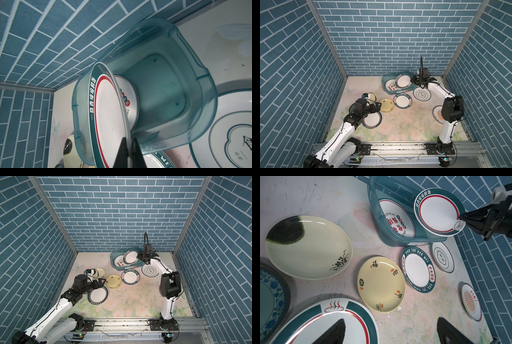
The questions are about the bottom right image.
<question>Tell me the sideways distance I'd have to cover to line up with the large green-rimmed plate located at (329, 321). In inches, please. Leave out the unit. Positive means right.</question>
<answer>-5</answer>
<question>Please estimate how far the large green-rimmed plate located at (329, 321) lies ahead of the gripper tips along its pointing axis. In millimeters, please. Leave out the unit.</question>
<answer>63</answer>
